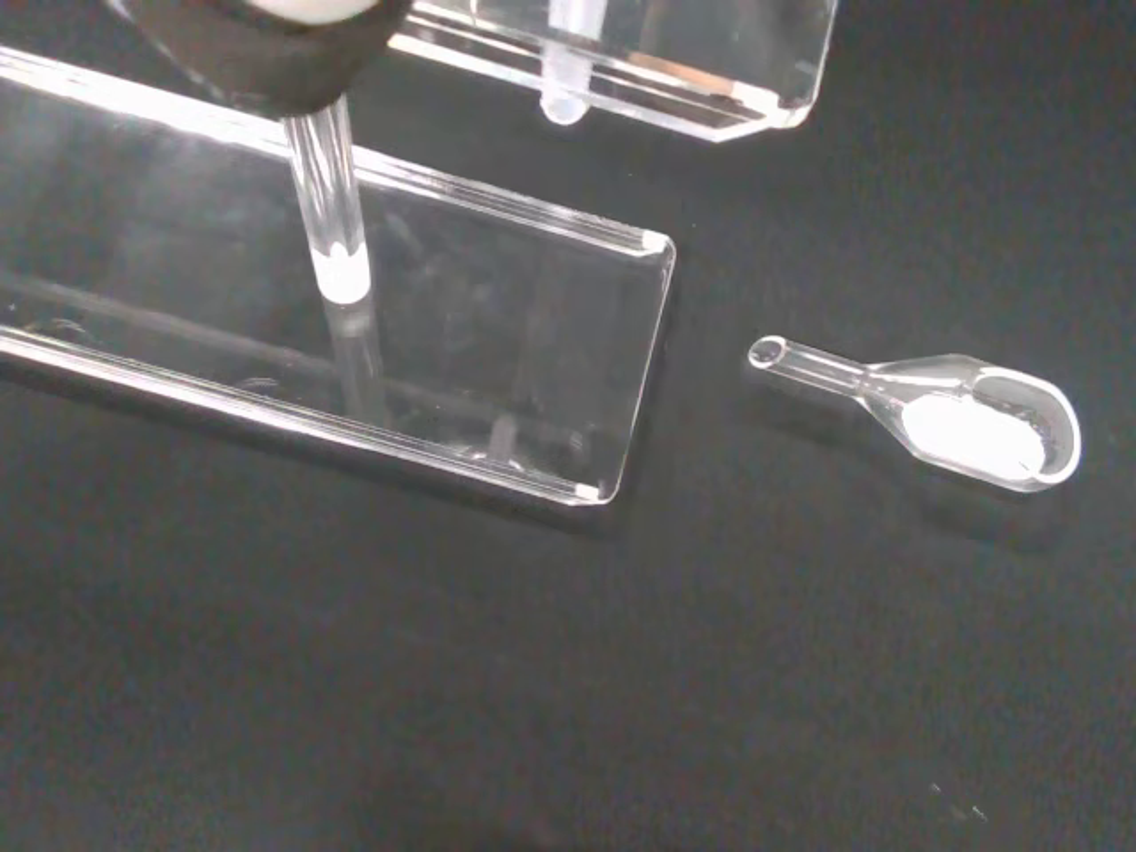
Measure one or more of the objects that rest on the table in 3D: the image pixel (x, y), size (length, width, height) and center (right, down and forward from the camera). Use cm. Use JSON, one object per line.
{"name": "clear glass weighing funnel", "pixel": [962, 414], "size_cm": [10.4, 3.1, 2.2], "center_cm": [11.0, -0.7, 34.3]}

